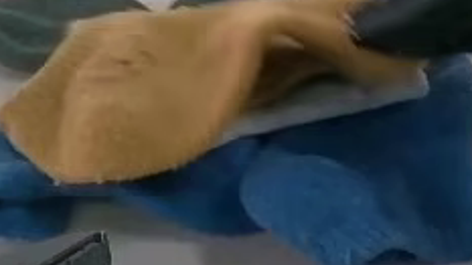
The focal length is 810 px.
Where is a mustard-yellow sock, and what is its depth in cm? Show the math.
Location: (189, 77)
Edge pixels: (2, 131), (350, 31)
Size in the image = √((350 - 2)² + (131 - 31)²) = 362 px
Actual size ≈ 12.5 cm
Distance = focal length × actual size / size in the image = 810 × 12.5 / 362 = 28.0 cm
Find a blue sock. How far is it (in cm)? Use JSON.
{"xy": [355, 191], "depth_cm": 26.7}
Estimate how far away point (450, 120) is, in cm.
30.7
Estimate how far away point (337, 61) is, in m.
0.294
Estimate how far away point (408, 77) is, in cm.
30.2
